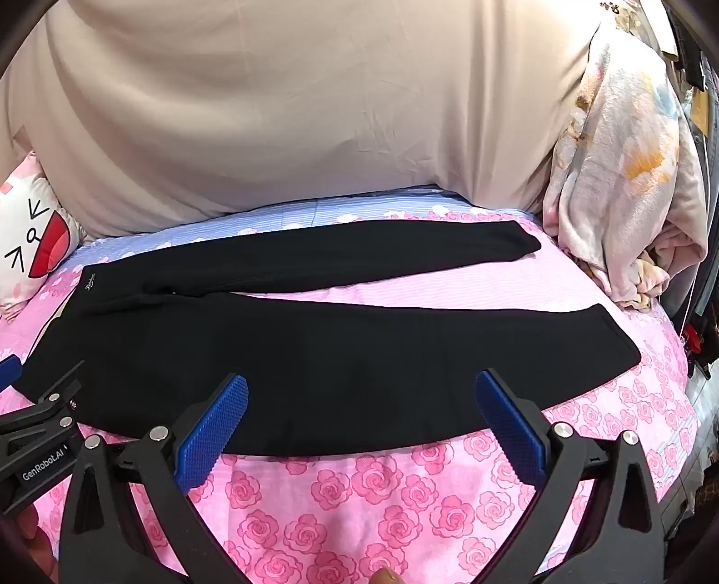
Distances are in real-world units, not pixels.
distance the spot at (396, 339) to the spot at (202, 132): 0.44 m
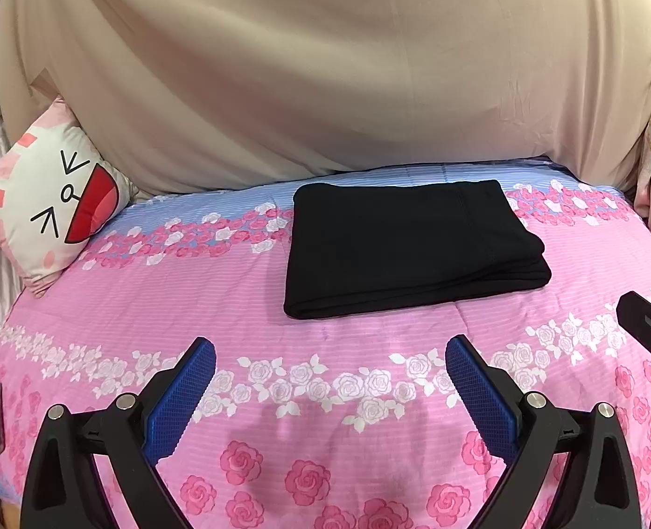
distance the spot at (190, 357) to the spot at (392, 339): 0.21 m
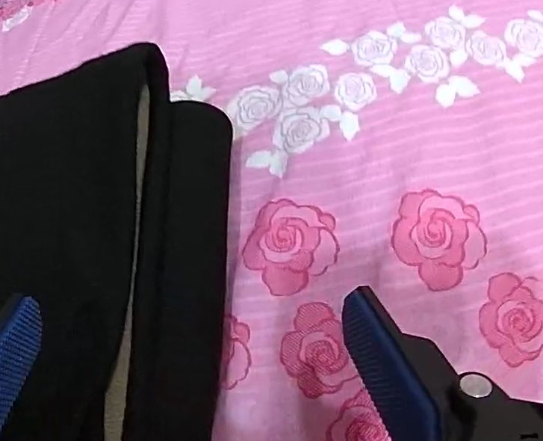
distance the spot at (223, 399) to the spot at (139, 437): 0.03 m
